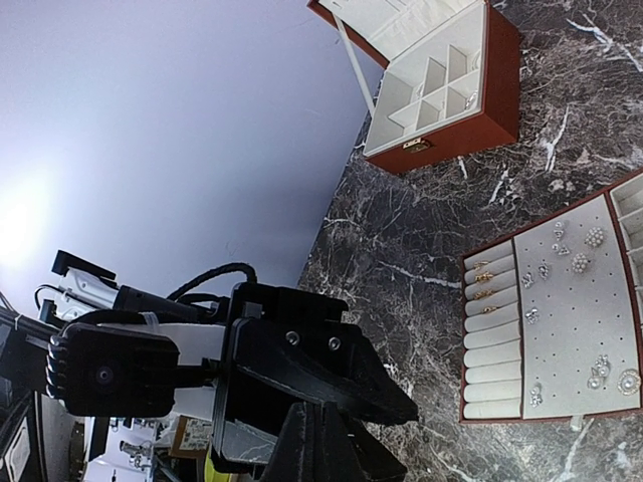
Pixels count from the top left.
Q: Is the separation between the surface at (565, 33) and the camera under 4 inches?
(A) Yes
(B) No
A: (B)
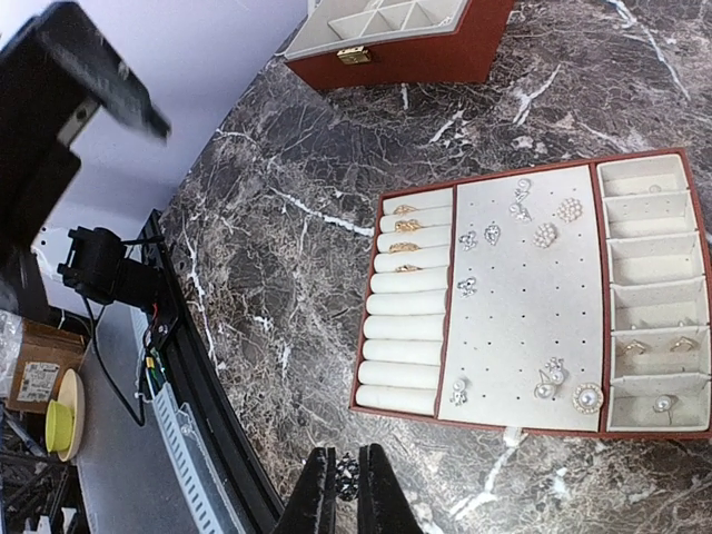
Q: Is the separation between the surface at (571, 256) and the camera under 10 inches?
(A) Yes
(B) No
A: (A)
